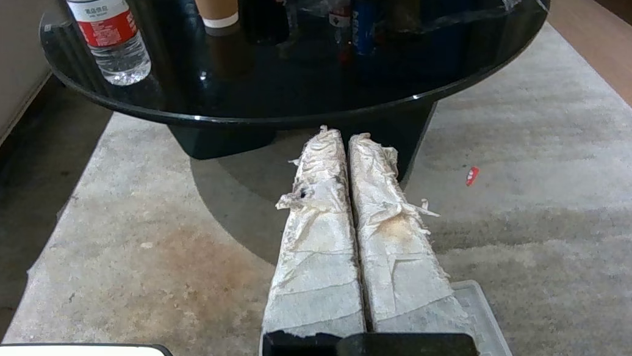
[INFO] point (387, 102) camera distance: 477 mm.
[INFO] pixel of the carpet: (529, 223)
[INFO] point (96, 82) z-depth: 541 mm.
